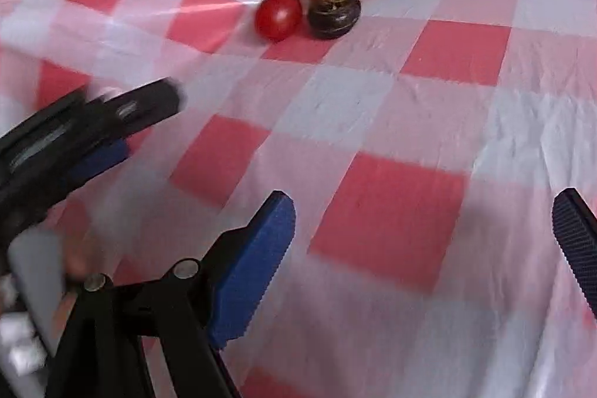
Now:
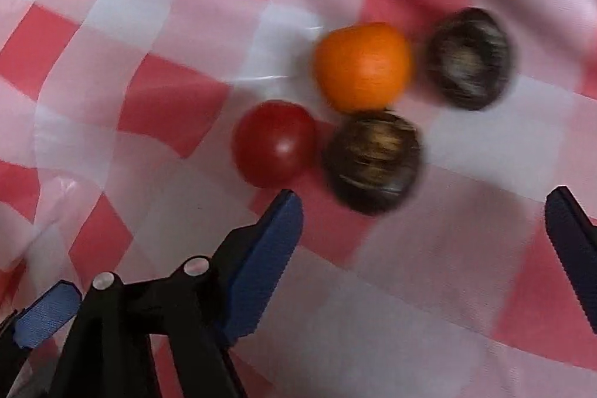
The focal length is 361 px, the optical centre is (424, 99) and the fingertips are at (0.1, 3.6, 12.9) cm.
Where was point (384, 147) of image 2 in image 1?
out of view
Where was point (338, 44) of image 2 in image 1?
out of view
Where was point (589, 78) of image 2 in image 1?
out of view
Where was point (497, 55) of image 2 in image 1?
out of view
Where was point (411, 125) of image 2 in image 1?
out of view
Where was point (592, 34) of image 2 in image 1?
out of view
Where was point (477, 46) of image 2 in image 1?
out of view
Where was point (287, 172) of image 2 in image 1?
[285, 27]
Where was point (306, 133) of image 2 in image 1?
[295, 7]
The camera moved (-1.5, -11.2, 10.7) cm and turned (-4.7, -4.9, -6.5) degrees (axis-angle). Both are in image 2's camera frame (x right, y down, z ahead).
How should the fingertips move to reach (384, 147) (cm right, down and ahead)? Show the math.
Same point in image 1: out of view, so can't triangulate
Depth ≈ 13.1 cm
Right of the camera = (x - centre x) × depth / focal length = (384 - 424) × 13.1 / 361 = -1.5 cm
Down from the camera = (y - centre y) × depth / focal length = (147 - 99) × 13.1 / 361 = 1.7 cm
From the fingertips = (right, down, depth) - fingertips = (-1.5, 1.7, 13.1) - (0.1, 3.6, 12.9) = (-1.6, -1.9, 0.2) cm
Between the fingers? maybe
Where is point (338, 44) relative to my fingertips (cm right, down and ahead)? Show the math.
Same point in image 1: out of view, so can't triangulate
Depth ≈ 14.3 cm
Right of the camera = (x - centre x) × depth / focal length = (338 - 424) × 14.3 / 361 = -3.4 cm
Down from the camera = (y - centre y) × depth / focal length = (44 - 99) × 14.3 / 361 = -2.2 cm
From the fingertips = (right, down, depth) - fingertips = (-3.4, -2.2, 14.3) - (0.1, 3.6, 12.9) = (-3.5, -5.8, 1.4) cm
Between the fingers? no
